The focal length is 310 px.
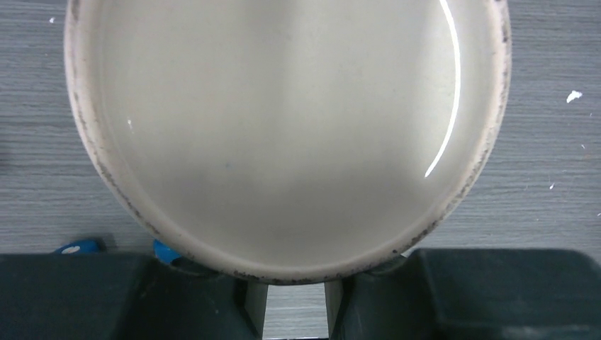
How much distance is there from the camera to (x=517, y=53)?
0.615 ft

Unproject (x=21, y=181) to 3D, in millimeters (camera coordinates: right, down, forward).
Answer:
(-169, 6, 184)

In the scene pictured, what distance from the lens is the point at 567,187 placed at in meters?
0.217

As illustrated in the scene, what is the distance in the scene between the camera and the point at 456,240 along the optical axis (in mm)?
221

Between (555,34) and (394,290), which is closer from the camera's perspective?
(394,290)

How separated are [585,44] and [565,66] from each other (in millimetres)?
16

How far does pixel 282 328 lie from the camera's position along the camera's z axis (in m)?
0.230

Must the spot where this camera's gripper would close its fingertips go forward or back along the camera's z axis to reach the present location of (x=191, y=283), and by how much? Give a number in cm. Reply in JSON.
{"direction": "back", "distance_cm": 10.6}

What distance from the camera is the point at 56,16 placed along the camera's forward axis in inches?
6.34

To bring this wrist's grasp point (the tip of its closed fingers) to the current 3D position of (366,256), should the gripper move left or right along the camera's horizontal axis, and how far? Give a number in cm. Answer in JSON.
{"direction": "right", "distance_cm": 1.9}

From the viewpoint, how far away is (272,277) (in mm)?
74

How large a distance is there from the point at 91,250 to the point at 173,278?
0.614ft

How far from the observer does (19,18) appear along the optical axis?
0.525ft

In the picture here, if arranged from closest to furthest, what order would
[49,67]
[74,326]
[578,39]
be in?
[74,326] < [49,67] < [578,39]

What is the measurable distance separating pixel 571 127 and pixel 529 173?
0.040m

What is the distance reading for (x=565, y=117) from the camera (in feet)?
0.663

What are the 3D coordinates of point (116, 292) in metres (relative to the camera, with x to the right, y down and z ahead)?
(-0.019, 0.013, 0.032)

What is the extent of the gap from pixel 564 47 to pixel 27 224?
0.355 meters

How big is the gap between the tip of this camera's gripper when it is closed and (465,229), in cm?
14.3

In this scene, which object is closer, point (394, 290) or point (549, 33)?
point (394, 290)

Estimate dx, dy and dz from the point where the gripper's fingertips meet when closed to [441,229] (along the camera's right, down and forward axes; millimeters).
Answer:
(104, 24, 69)

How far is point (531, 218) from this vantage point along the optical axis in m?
0.222

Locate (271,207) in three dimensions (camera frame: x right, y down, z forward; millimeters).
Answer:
(-8, 9, 83)

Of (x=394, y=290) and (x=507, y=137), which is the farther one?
(x=507, y=137)

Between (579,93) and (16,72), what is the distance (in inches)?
13.40

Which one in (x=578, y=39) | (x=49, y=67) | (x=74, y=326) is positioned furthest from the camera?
(x=578, y=39)

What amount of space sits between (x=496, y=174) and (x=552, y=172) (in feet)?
0.138
